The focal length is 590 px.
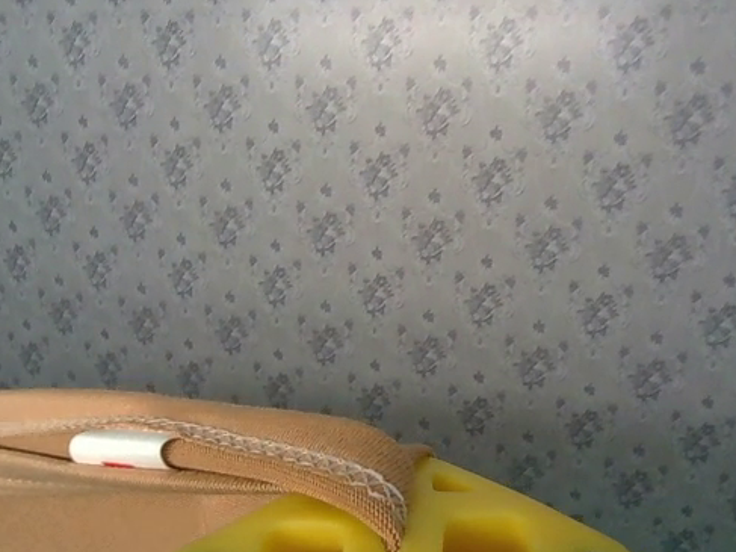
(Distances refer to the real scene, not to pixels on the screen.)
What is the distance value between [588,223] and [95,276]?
57.2cm

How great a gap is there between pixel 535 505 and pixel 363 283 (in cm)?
57.2

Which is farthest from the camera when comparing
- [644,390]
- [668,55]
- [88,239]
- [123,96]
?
[88,239]

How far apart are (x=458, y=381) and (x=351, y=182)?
9.68 inches

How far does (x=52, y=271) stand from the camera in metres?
0.740

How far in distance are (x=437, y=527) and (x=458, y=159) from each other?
0.540m

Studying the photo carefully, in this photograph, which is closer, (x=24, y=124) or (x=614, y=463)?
(x=614, y=463)

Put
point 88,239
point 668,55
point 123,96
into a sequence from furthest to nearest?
point 88,239, point 123,96, point 668,55

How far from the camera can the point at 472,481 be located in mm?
81

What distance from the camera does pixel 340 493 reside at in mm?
78

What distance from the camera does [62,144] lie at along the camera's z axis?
690 mm

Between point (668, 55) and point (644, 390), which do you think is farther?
point (644, 390)

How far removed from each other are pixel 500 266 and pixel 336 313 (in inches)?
7.43

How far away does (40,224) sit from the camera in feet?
2.385

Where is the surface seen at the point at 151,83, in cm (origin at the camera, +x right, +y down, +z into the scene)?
(-23.5, -20.9, 64.3)

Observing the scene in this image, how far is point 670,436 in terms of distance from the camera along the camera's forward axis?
0.606 m

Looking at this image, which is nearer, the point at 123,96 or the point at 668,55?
the point at 668,55

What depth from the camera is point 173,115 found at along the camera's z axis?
647 mm

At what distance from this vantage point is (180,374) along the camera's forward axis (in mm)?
735

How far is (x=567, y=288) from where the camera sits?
0.592 metres

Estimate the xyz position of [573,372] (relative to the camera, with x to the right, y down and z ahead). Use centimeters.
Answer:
(21.6, 10.1, 61.3)

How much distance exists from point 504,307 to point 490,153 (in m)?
0.160

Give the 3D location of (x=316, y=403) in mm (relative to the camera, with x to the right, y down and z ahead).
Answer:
(-60, 149, 698)
